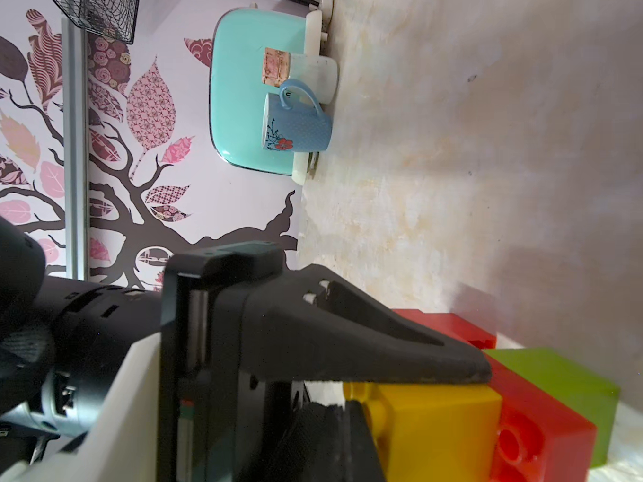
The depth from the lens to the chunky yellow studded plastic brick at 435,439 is 9.0 centimetres.
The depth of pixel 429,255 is 23.0 centimetres.
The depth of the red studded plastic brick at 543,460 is 8.4 centimetres.
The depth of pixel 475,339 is 16.2 centimetres.
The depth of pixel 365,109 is 37.1 centimetres.
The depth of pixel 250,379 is 10.8 centimetres.
